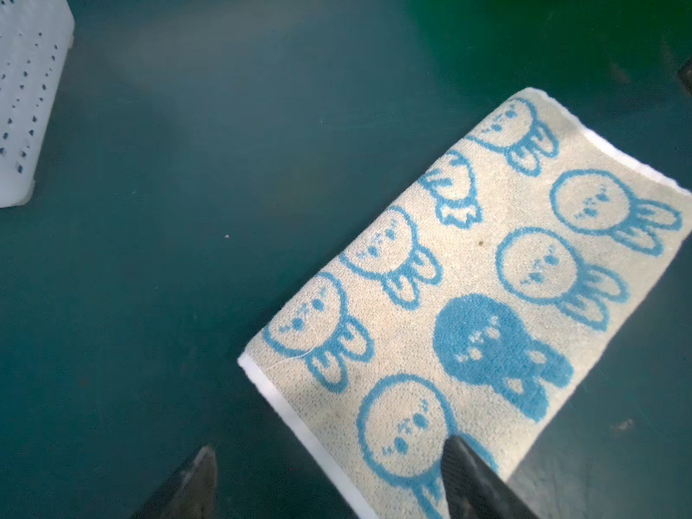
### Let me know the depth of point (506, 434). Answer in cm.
Maybe 14.8 cm.

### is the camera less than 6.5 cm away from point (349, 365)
no

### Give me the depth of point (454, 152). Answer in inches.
Looks like 8.5 in.

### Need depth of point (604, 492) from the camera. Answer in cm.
Looks like 15.0 cm.

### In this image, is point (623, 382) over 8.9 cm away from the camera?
yes

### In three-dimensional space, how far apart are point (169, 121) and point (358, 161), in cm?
It's about 15.3 cm.

